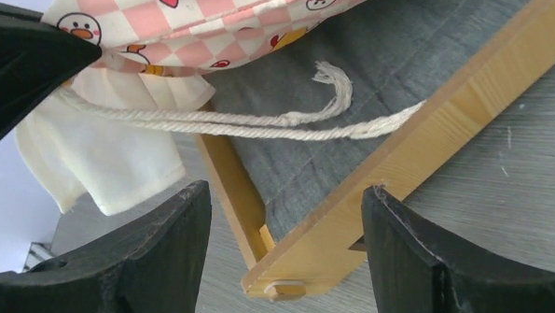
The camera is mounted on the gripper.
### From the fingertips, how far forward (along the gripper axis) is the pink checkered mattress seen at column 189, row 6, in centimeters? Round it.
8 cm

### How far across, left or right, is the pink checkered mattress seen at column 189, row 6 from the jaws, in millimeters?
left 44 mm

